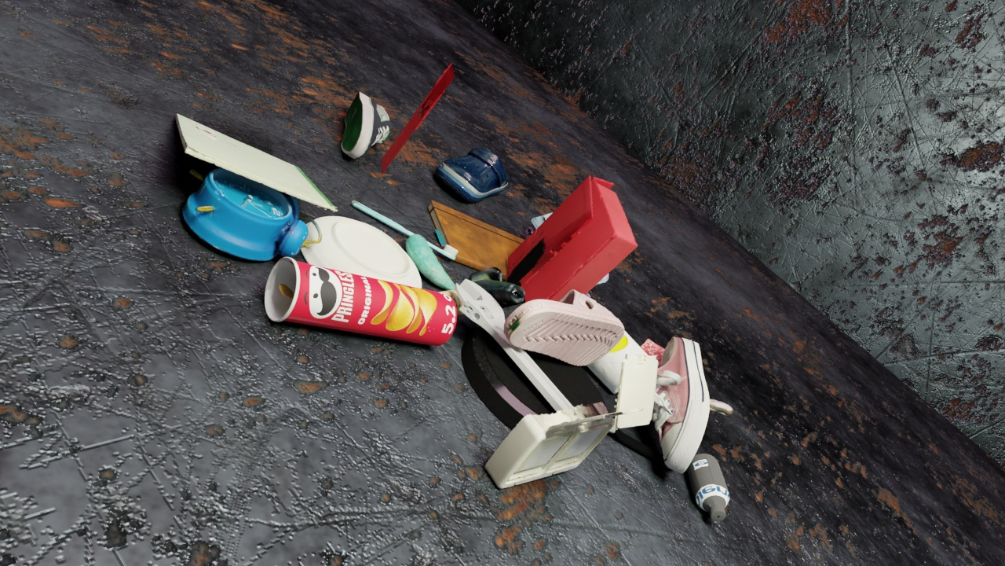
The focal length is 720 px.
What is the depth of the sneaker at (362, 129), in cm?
128.1
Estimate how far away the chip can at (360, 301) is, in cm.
83.5
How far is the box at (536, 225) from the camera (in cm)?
134.4
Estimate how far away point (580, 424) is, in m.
0.74
